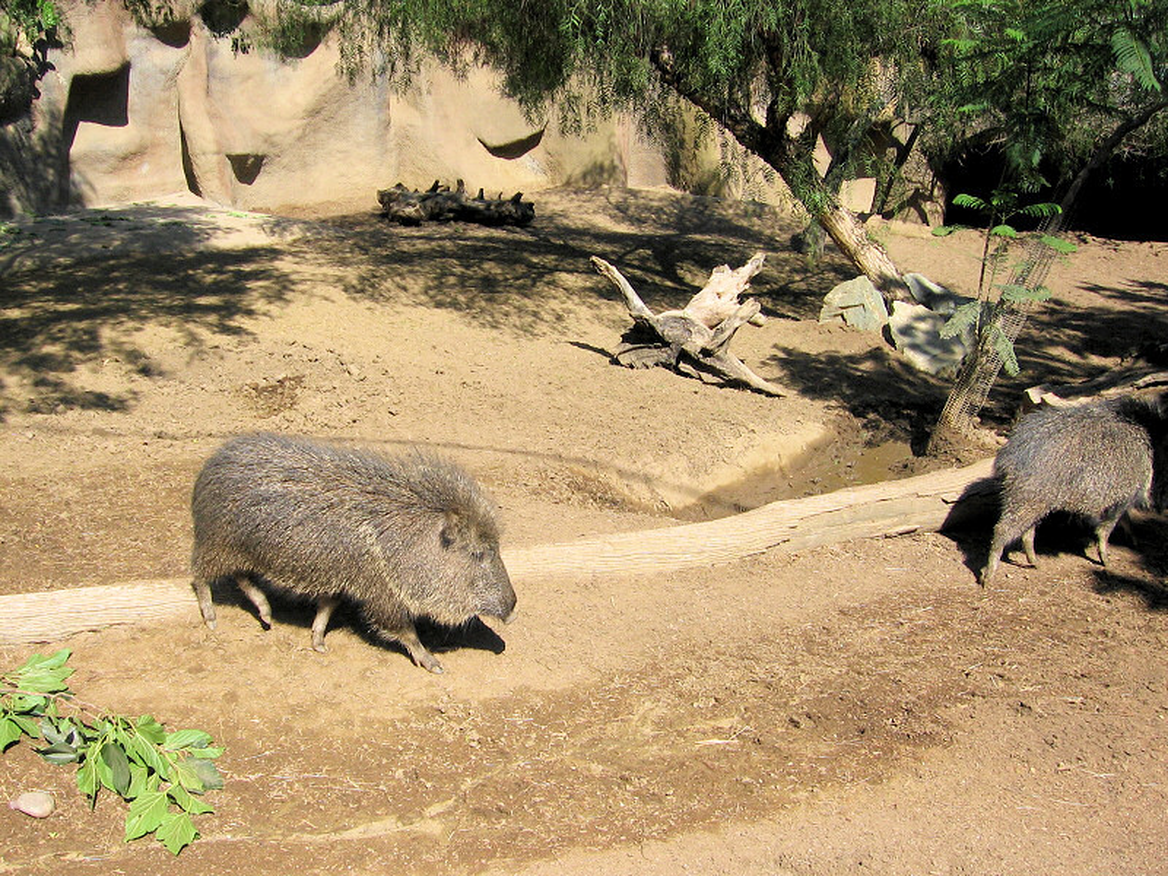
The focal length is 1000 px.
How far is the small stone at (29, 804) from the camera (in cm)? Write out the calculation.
Opposite edges: (9, 804), (55, 805)
Actual span ≈ 15.5 cm
Apparent span = √((55 - 9)² + (805 - 804)²) = 46 px
Distance = focal length × actual span / apparent span = 1000 × 15.5 / 46 = 337.0 cm
